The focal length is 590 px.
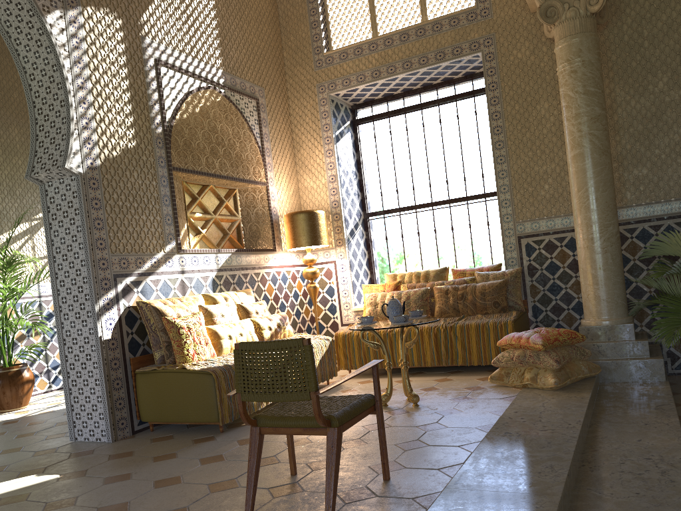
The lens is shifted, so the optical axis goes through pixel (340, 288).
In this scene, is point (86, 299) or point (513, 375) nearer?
point (86, 299)

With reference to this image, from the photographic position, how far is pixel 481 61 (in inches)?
392

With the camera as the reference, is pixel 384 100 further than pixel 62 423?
Yes

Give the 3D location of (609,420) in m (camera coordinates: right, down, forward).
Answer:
(2.77, 1.36, 6.07)

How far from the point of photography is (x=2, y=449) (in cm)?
709

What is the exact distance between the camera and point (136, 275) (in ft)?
24.1

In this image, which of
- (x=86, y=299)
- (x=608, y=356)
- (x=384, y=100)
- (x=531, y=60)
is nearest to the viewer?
(x=86, y=299)

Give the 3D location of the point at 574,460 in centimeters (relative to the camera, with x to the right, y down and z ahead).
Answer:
(186, 136, 467)

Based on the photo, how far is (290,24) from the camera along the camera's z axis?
11052 mm

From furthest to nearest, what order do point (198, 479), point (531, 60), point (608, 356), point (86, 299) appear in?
point (531, 60)
point (608, 356)
point (86, 299)
point (198, 479)

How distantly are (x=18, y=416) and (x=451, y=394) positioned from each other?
682 centimetres

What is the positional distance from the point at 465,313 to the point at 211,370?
427cm

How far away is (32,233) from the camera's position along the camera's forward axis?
1176 cm

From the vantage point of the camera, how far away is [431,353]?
28.8ft

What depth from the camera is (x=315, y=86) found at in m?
10.9

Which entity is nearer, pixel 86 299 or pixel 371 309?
pixel 86 299

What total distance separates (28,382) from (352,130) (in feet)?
24.3

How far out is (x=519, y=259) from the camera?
946 centimetres

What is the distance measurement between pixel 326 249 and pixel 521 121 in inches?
159

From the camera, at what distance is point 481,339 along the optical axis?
8478 mm

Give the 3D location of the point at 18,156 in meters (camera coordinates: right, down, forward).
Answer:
(-6.36, -2.62, 11.65)

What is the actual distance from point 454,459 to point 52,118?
19.0 ft

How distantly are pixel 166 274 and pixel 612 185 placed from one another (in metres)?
6.19
